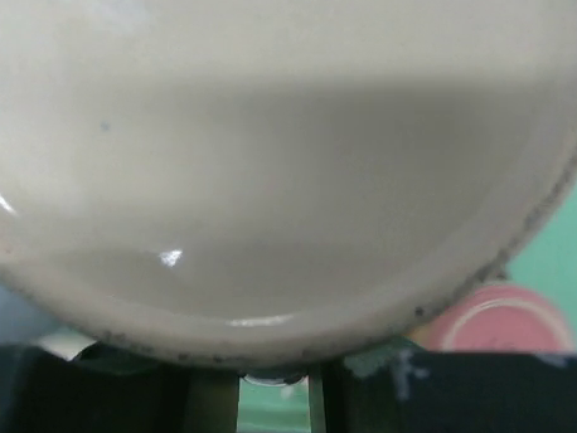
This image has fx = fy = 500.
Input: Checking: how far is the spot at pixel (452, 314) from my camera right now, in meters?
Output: About 0.276 m from the camera.
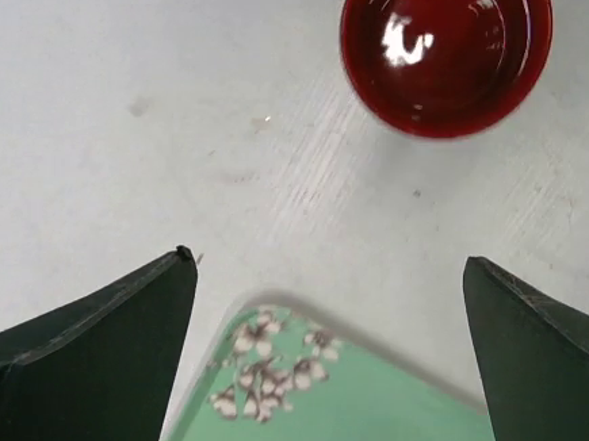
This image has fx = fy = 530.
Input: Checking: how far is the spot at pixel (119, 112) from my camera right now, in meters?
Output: About 0.426 m from the camera.
